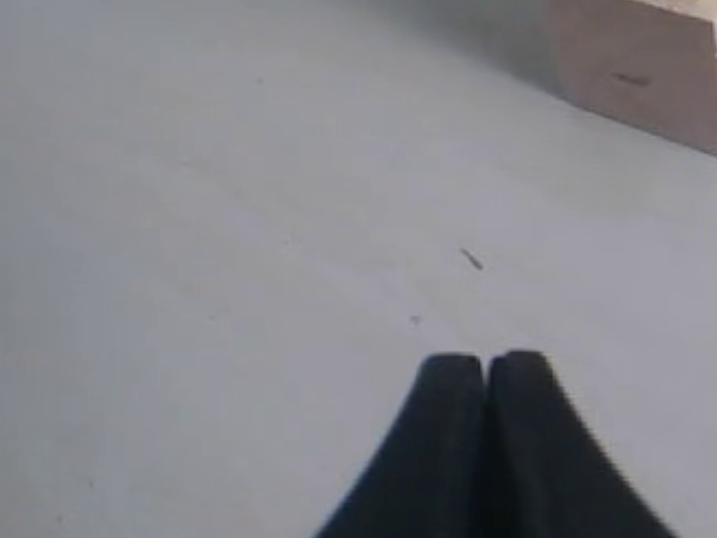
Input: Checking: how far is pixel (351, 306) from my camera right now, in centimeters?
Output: 43.5 cm
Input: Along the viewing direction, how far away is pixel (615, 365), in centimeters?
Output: 37.8 cm
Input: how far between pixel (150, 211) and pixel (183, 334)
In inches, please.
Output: 2.9 in
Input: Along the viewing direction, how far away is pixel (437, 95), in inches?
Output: 18.9 in
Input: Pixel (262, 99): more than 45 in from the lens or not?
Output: no
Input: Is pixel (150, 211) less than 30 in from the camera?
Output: yes
